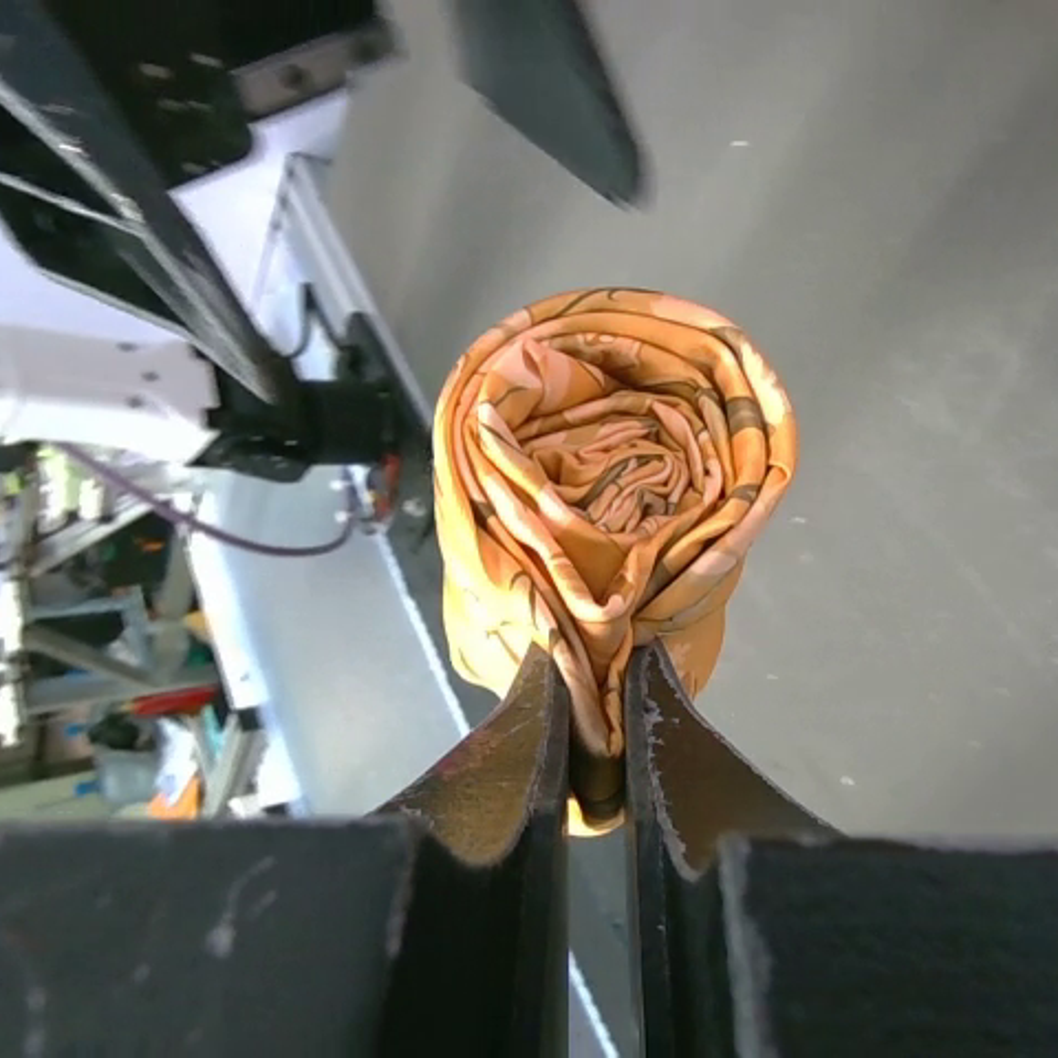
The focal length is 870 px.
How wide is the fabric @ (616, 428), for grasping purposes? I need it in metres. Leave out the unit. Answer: 0.051
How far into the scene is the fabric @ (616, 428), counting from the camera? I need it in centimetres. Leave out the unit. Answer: 13.9
